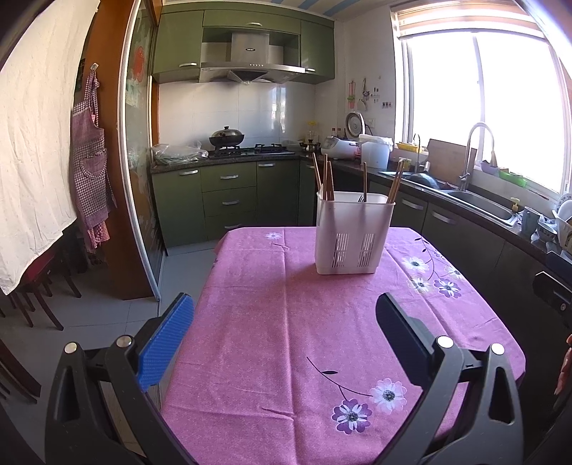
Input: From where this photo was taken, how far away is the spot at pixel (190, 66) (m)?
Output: 1.306 m or so.
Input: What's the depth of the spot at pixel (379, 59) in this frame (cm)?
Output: Its depth is about 131.3 cm.
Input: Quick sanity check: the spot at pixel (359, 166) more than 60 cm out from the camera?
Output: Yes.
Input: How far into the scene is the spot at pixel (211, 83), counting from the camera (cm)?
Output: The depth is 174.7 cm.
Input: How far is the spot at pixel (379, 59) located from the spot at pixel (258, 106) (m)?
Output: That's roughly 1.331 m.
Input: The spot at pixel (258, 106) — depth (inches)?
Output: Somewhere near 80.4 in.
